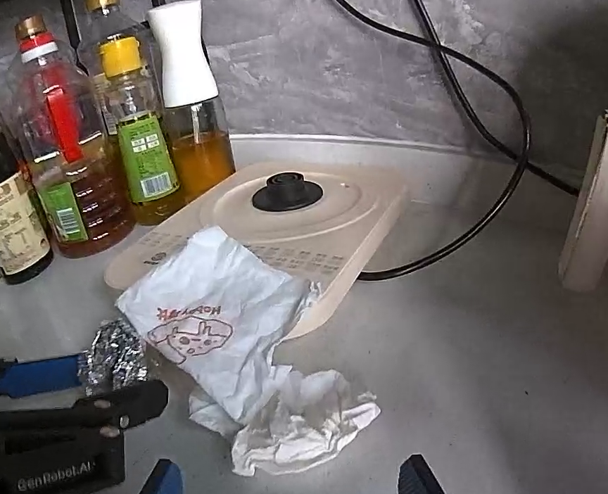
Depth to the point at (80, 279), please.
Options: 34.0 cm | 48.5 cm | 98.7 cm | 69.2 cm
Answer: 34.0 cm
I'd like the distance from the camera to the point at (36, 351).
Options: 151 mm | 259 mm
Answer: 259 mm
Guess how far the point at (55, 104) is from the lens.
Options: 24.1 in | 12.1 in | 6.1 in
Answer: 12.1 in
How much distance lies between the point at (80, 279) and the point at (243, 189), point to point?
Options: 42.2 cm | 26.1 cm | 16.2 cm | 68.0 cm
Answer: 16.2 cm
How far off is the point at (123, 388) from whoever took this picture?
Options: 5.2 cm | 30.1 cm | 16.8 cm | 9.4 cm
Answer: 16.8 cm
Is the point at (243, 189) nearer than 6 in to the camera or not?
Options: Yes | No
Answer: No
